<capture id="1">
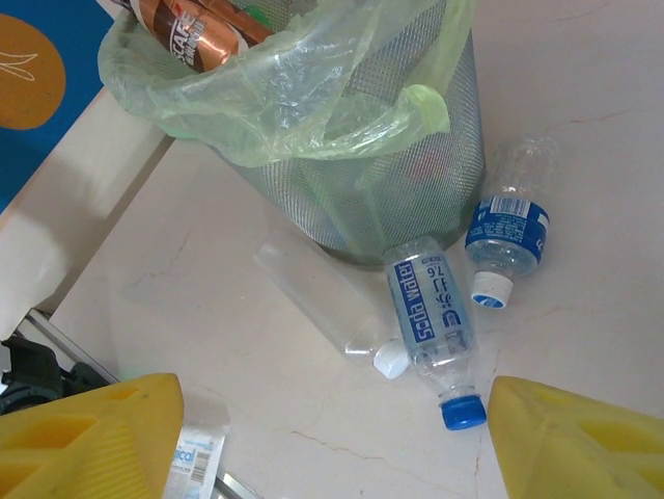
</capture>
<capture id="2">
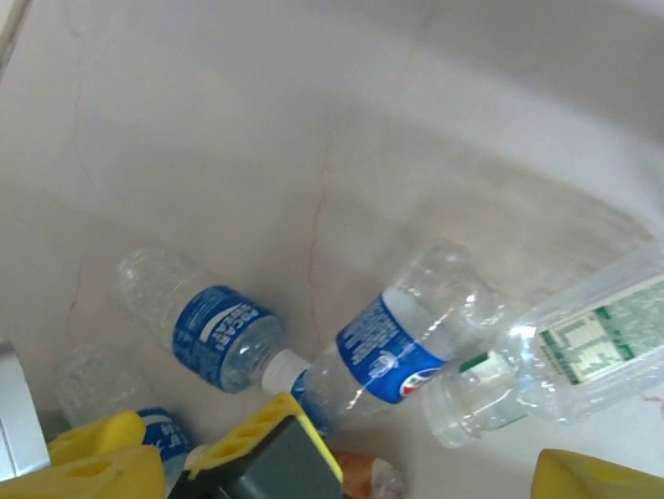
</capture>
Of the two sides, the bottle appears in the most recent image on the left.
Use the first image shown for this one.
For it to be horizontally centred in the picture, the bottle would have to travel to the left.
